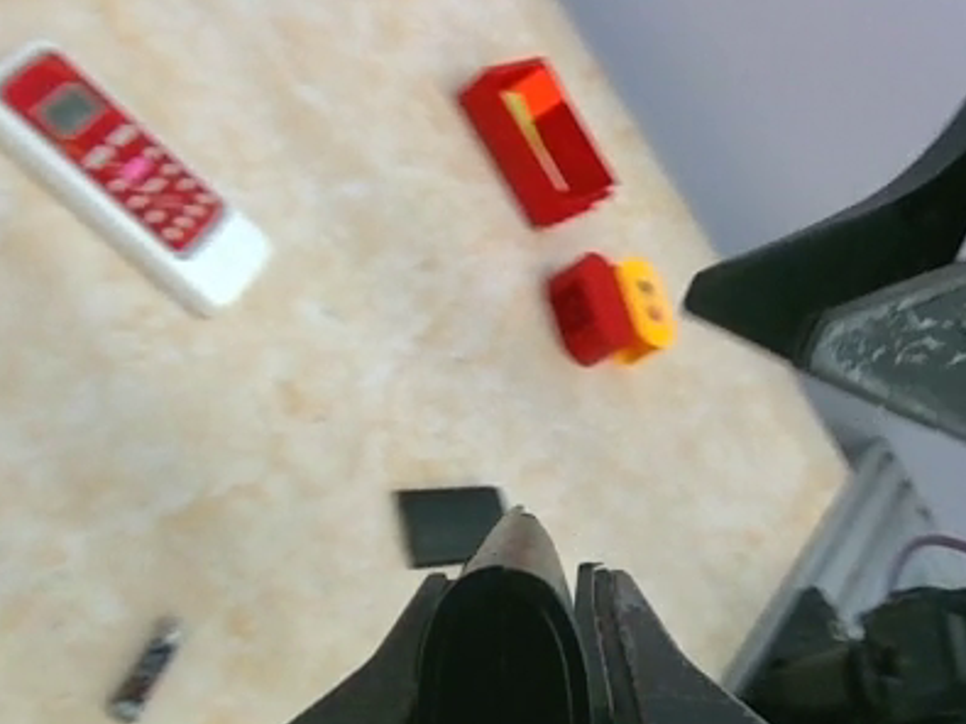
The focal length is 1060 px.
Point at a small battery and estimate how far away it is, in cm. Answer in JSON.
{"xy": [160, 651], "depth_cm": 40.6}
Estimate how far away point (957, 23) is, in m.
0.717
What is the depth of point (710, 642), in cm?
64.6
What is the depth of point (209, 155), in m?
0.513
